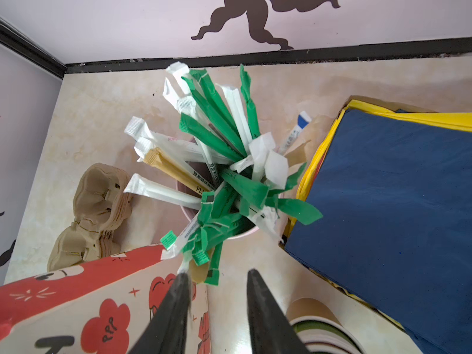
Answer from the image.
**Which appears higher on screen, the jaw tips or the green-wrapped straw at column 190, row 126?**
the green-wrapped straw at column 190, row 126

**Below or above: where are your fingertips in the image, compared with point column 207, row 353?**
above

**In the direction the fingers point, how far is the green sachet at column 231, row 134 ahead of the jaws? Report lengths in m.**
0.117 m

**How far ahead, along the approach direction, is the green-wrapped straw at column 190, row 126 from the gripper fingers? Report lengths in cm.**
9.4 cm

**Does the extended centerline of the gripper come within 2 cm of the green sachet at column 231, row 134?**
no

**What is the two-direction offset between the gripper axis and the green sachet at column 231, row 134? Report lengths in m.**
right by 0.016 m / up by 0.030 m

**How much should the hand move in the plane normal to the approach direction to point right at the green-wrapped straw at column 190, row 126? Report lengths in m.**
left by 0.019 m / up by 0.044 m

